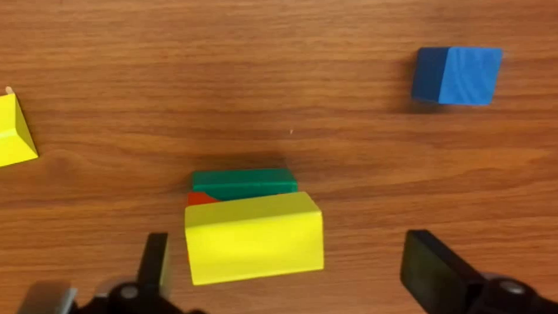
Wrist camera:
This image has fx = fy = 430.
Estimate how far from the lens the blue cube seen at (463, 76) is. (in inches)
About 8.9 inches
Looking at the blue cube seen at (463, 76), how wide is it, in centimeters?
About 3.0 centimeters
